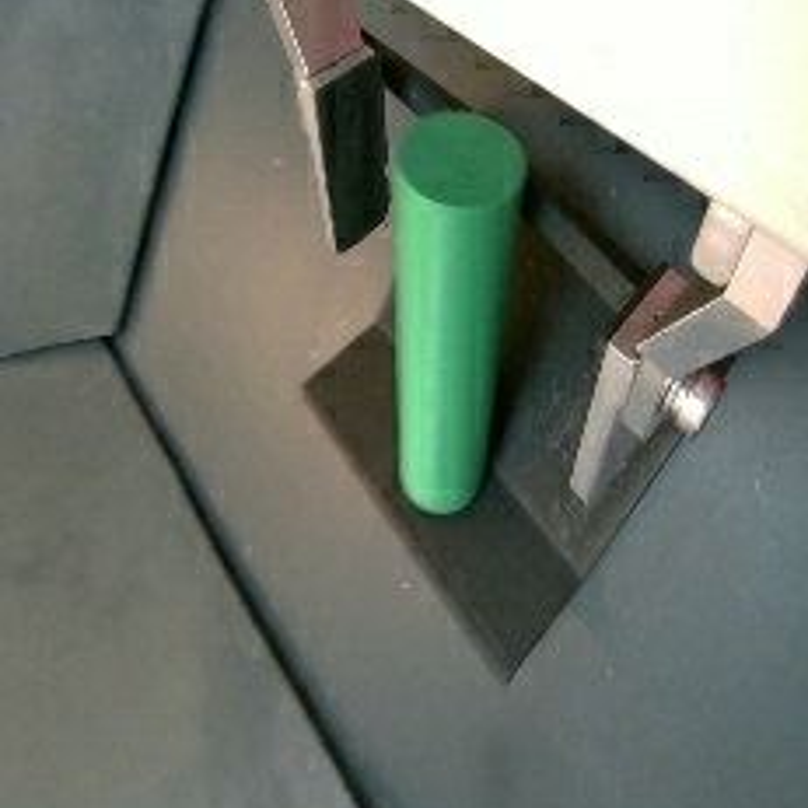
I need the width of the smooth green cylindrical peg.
1.2 in
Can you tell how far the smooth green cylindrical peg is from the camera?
5.1 in, roughly.
